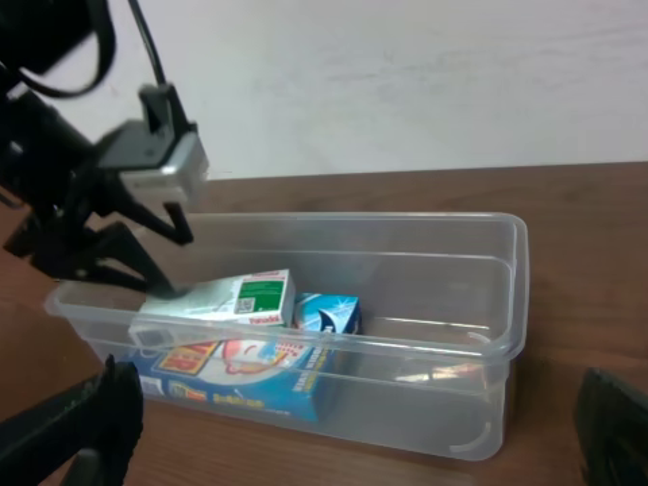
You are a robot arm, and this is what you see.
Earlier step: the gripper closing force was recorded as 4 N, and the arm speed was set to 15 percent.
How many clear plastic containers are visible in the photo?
One container
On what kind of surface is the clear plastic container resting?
The container is resting on a brown surface with a wood-like appearance.
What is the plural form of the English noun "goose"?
The plural form of "goose" is "geese".
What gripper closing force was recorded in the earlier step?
The recorded gripper closing force was 4 N.
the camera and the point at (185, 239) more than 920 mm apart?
no
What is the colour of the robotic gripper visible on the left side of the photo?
Mostly black and silver
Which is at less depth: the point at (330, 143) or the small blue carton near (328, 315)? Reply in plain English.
The small blue carton near (328, 315) is nearer.
